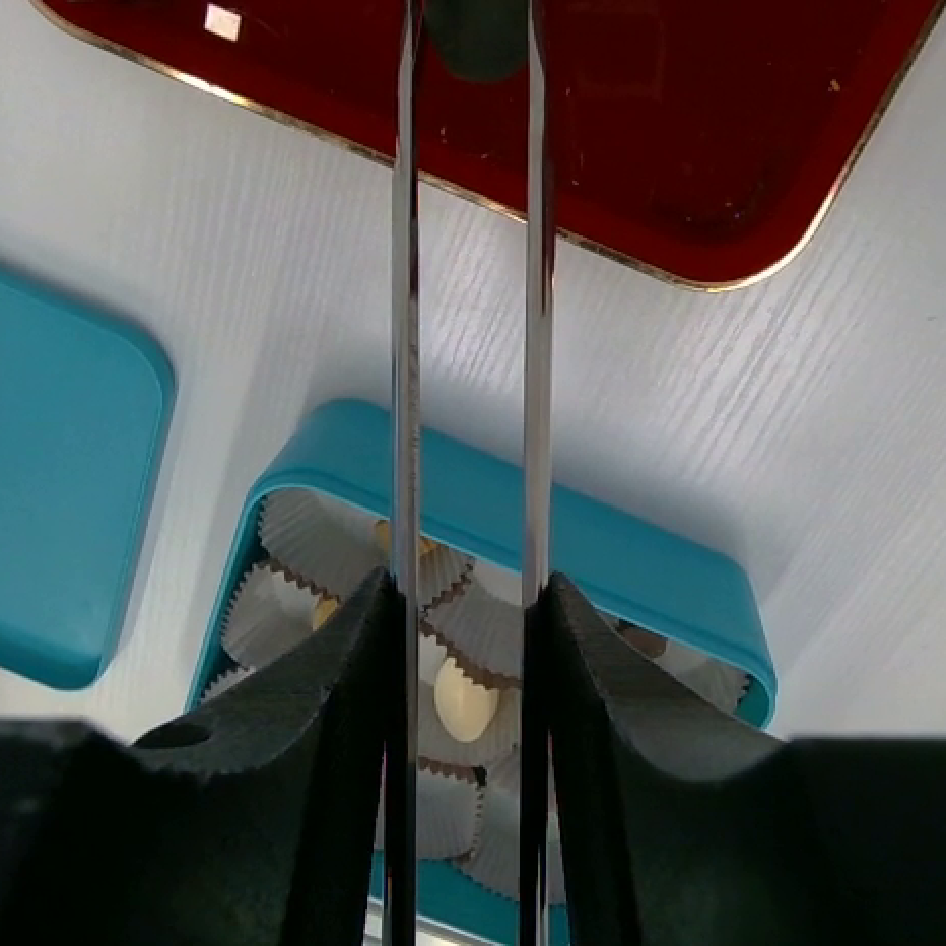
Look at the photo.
so where's the teal lid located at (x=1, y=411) relative to the camera? x, y, z please, in millimetres, axes x forward, y right, z up.

303, -186, 29

